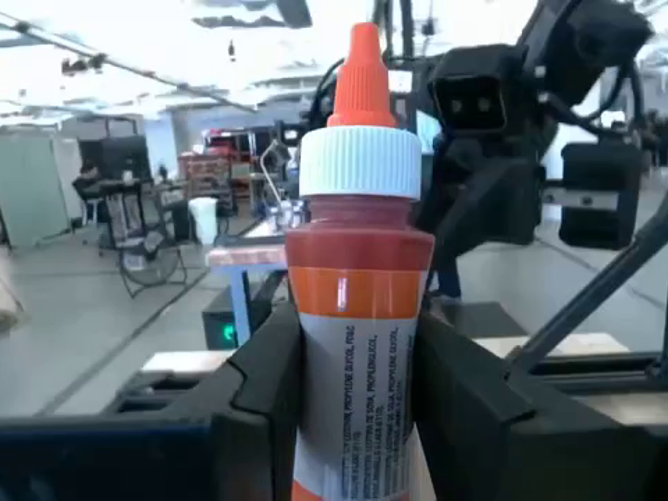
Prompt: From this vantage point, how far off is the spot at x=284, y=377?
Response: 2.8 inches

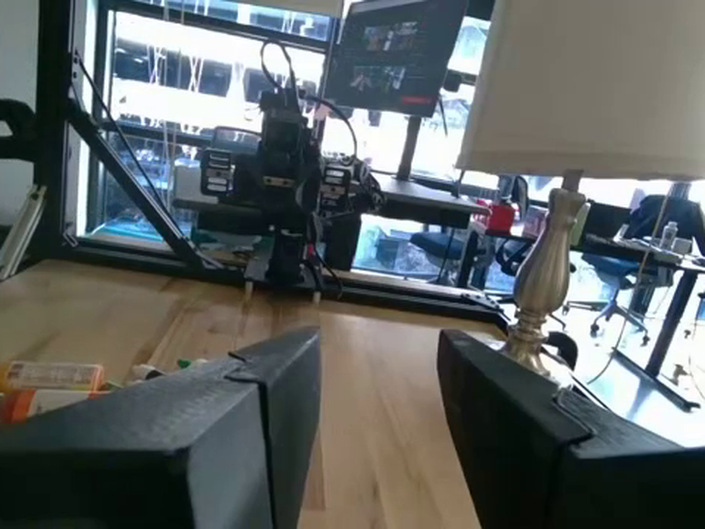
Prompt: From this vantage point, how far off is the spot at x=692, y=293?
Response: 119.3 inches

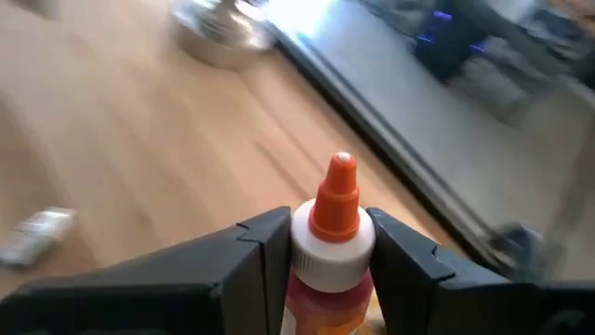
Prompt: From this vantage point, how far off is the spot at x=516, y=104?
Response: 103.5 inches

